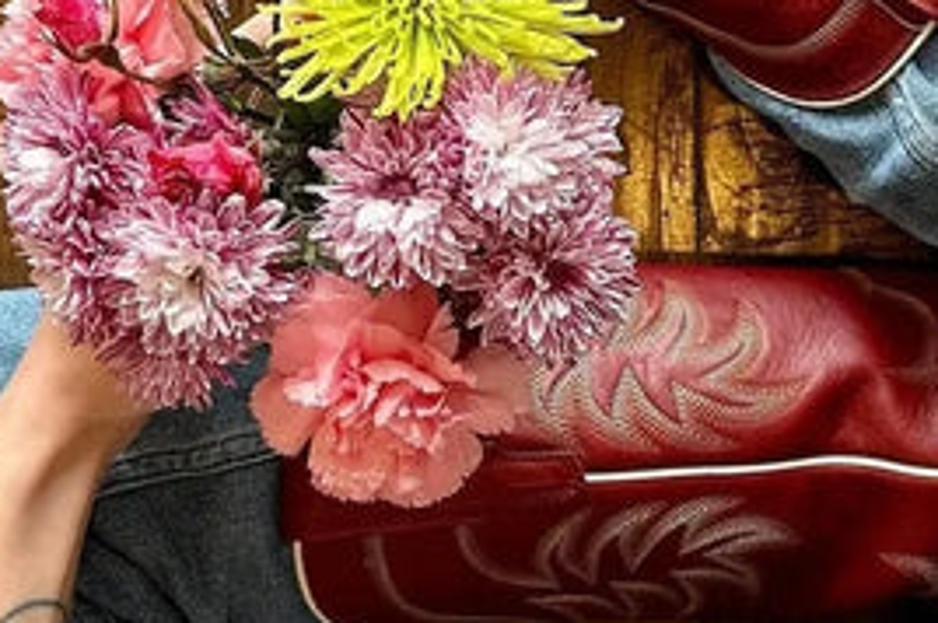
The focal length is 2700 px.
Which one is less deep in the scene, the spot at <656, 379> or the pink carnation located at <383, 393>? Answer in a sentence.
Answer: The pink carnation located at <383, 393> is closest.
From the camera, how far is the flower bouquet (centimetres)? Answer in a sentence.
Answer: It's roughly 74.2 cm from the lens.
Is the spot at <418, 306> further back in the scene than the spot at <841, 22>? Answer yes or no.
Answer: No
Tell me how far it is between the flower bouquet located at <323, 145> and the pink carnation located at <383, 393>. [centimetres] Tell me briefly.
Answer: Around 7.4 cm.
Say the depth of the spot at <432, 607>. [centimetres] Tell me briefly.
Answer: Somewhere near 101.7 cm.
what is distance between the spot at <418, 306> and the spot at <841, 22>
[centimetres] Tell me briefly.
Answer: Just about 32.8 cm.
